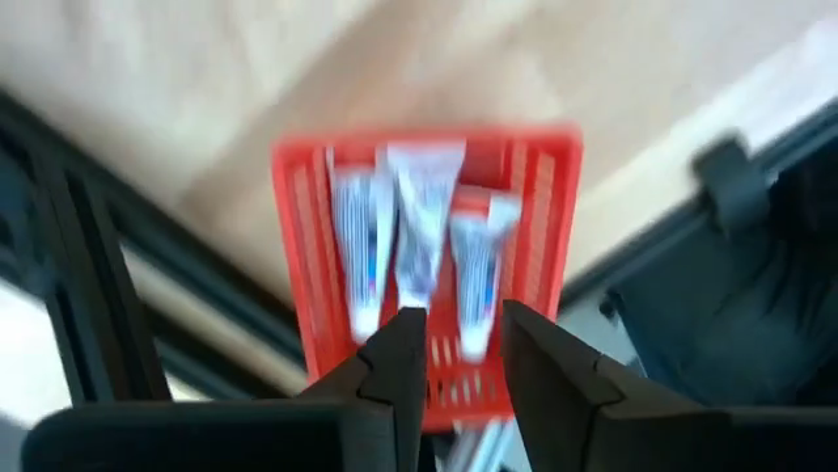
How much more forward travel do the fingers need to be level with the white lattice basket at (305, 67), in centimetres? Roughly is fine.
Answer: can't see any white lattice basket
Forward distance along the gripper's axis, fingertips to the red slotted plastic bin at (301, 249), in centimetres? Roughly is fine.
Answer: 7
